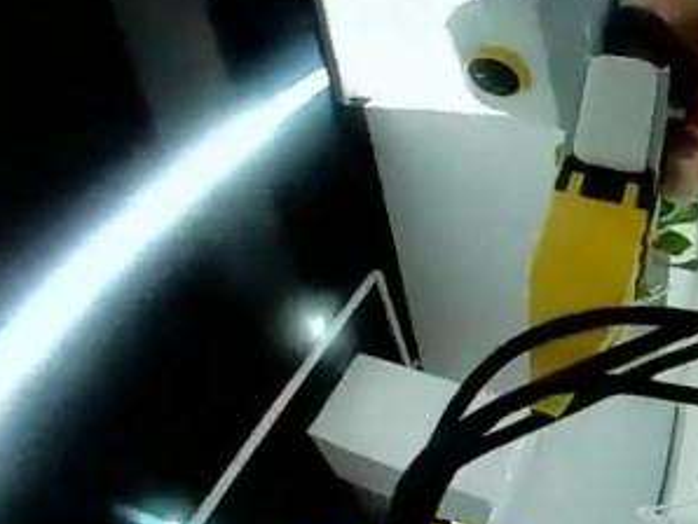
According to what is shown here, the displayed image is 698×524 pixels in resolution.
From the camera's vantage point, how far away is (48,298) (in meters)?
1.547

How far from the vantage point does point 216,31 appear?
2.318 m

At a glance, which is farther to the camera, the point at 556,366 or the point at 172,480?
the point at 172,480

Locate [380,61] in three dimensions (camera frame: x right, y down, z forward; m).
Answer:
(0.170, -1.224, 2.841)

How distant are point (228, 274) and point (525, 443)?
2309 millimetres

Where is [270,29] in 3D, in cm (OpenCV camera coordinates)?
(-47.5, -133.4, 259.3)

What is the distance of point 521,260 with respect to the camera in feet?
10.633

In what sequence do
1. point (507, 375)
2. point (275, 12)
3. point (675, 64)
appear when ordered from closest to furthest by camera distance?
1. point (675, 64)
2. point (275, 12)
3. point (507, 375)

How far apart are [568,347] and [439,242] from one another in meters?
3.541

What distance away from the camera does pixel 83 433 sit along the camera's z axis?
83.35 inches

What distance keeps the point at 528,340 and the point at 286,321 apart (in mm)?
3209

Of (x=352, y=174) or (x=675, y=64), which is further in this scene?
(x=352, y=174)

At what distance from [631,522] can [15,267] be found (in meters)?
2.198

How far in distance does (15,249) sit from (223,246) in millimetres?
1201

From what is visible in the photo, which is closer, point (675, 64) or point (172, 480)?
point (675, 64)

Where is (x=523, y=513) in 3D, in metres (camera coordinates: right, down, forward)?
(0.242, 0.358, 0.604)

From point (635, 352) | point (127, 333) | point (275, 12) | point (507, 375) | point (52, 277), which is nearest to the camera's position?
point (635, 352)

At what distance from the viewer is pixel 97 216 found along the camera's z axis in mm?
2038

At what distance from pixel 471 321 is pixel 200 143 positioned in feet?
8.557

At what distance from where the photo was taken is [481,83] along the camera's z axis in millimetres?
199

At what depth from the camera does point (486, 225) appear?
3227mm

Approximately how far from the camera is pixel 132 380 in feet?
7.687

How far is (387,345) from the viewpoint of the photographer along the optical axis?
4399mm
